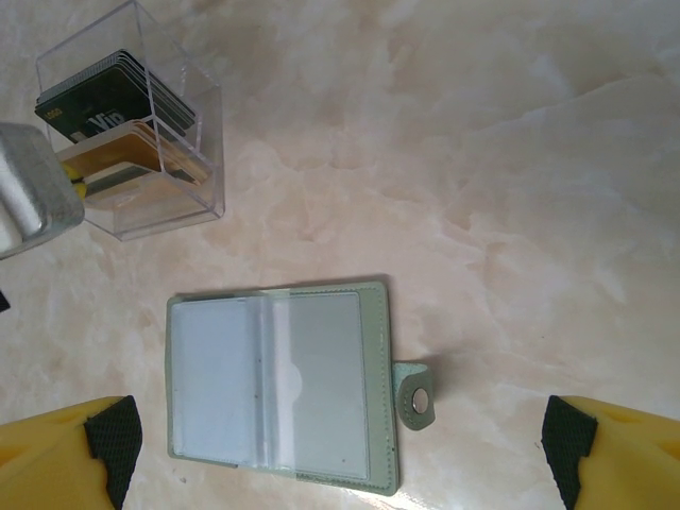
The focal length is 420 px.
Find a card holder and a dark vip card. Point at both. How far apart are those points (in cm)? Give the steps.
Card holder: pixel (284, 383), depth ≈ 23.2 cm
Dark vip card: pixel (107, 95), depth ≈ 24.6 cm
Offset in the image plane ≈ 19.8 cm
Depth offset = 24.6 − 23.2 = 1.4 cm
Distance = √(offset in the image plane² + depth offset²) = √(19.8² + 1.4²) = 19.8 cm
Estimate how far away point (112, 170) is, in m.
0.24
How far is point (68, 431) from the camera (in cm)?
7.3
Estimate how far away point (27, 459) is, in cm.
6.4
